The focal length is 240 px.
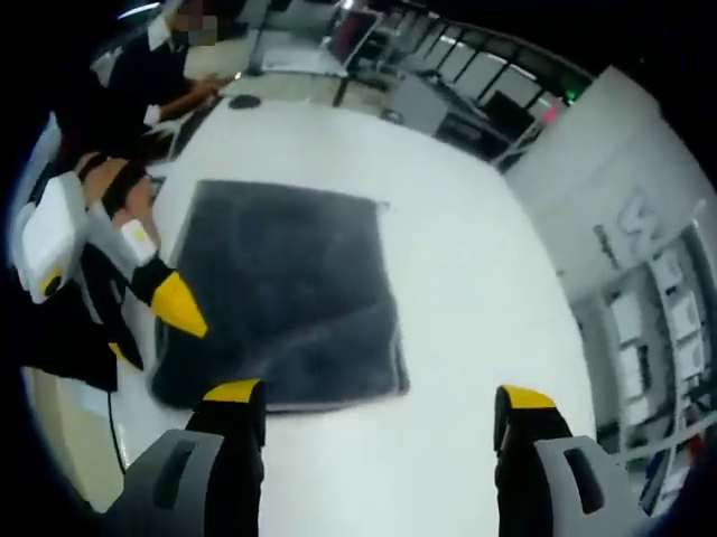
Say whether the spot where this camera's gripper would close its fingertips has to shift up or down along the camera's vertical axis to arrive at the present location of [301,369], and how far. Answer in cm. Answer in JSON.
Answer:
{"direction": "down", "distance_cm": 5.1}

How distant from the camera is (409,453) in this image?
0.856 feet

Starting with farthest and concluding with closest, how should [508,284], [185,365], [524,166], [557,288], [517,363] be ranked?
[524,166] → [557,288] → [508,284] → [517,363] → [185,365]

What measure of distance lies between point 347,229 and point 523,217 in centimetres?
81.2

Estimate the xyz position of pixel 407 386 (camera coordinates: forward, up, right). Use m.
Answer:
(0.298, -0.145, 0.047)

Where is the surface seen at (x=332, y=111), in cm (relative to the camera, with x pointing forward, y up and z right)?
(61.2, 53.9, -13.0)

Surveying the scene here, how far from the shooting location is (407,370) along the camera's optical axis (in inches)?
12.65

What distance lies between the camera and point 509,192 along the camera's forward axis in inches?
34.63

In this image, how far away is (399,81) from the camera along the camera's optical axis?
87.40 inches

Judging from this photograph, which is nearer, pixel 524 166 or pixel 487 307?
pixel 487 307

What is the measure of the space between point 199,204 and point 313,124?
1.297 ft

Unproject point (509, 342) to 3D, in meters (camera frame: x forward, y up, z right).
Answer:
(0.436, -0.135, 0.291)

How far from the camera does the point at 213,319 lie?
0.239 metres

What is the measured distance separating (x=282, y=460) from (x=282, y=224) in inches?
12.93

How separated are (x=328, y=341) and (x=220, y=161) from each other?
0.406 meters

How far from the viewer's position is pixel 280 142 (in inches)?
17.52

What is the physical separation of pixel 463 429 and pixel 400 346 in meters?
0.180

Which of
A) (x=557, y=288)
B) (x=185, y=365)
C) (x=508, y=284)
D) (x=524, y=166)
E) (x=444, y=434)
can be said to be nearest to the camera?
(x=185, y=365)

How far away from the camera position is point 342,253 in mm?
355

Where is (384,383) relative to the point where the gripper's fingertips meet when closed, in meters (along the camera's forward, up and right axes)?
(0.153, -0.076, 0.004)

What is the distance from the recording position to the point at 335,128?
55.8 centimetres

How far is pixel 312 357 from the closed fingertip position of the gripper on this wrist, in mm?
167

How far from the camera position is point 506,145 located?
208.9cm

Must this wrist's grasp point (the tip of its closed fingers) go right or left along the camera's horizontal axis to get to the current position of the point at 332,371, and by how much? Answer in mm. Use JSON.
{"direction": "left", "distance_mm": 60}

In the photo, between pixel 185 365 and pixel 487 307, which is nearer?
pixel 185 365

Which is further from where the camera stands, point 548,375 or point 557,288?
point 557,288

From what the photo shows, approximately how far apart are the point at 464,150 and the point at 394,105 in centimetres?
105.0
